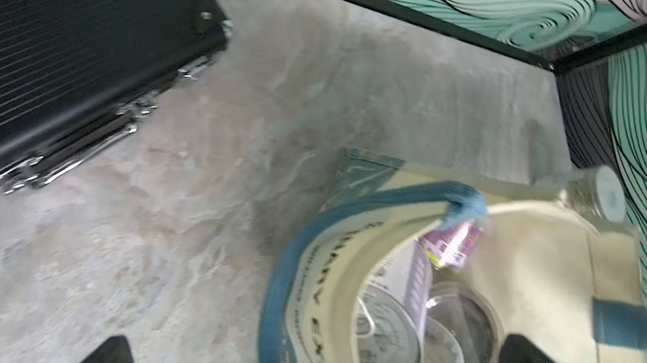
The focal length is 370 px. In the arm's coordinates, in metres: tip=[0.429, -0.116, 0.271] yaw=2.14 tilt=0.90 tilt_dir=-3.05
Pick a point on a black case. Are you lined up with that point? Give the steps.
Black case: pixel (3, 2)
Spot straight below the gripper: (160, 288)
Error right in the image ≈ -0.129 m
Error up in the image ≈ 0.177 m
Image right, in the arm's axes = (cos(yaw), sin(yaw)) = (cos(2.14), sin(2.14)) = (-0.539, 0.842)
Image up, in the arm's axes = (-sin(yaw), cos(yaw)) = (-0.842, -0.539)
Move = error right × image right + error up × image up = -0.129 × (-0.539, 0.842) + 0.177 × (-0.842, -0.539) = (-0.080, -0.204) m
Target = tip + move = (0.429, -0.116) + (-0.080, -0.204) = (0.349, -0.320) m
Length of the move = √((-0.080)² + (-0.204)²) = 0.219 m
Lined up (within 0.02 m)? 0.219 ≥ 0.02, so no
